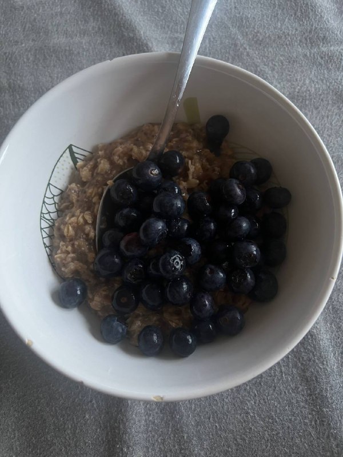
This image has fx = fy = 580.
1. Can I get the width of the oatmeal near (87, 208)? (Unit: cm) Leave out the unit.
10.6
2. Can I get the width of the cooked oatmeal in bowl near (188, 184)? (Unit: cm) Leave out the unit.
11.3
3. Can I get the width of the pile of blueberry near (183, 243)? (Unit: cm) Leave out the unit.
10.8
